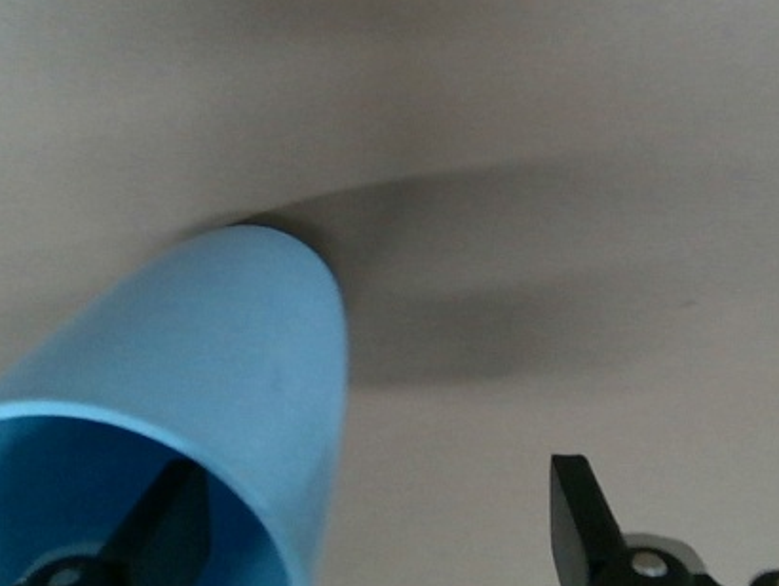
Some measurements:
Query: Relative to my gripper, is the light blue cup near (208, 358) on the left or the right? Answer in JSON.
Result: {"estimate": "left"}
